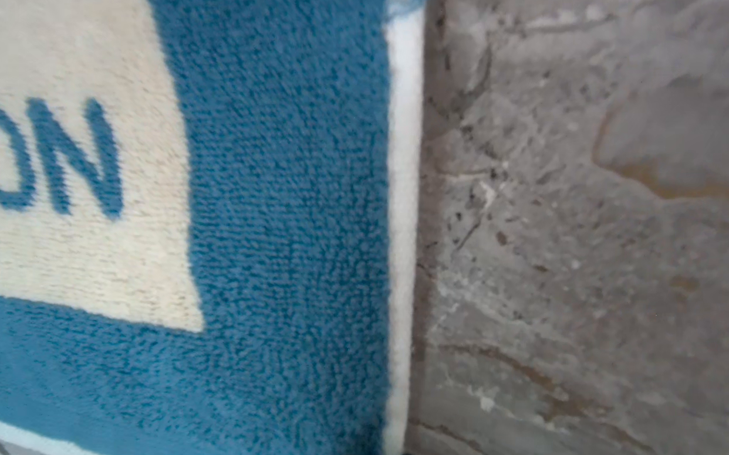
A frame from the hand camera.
Operator: camera to the spot at pixel column 718, row 434 distance pls
Report lengths in centimetres. Reply in plain English.
Robot: 7.3 centimetres.
Operator: camera to the spot at pixel column 293, row 211 distance pls
Report lengths in centimetres. Reply in plain English.
Robot: 8.4 centimetres.
Operator: camera to the spot at pixel column 341, row 282 distance pls
Report lengths in centimetres. Reply in plain English.
Robot: 8.6 centimetres.
